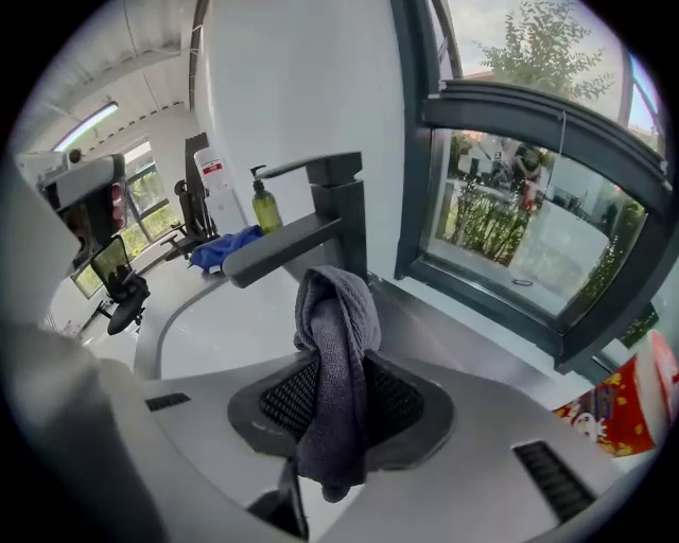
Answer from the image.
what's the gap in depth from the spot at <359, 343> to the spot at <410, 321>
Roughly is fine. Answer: 9 centimetres
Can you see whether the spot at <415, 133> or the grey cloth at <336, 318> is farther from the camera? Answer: the spot at <415, 133>
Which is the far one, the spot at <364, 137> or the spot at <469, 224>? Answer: the spot at <469, 224>
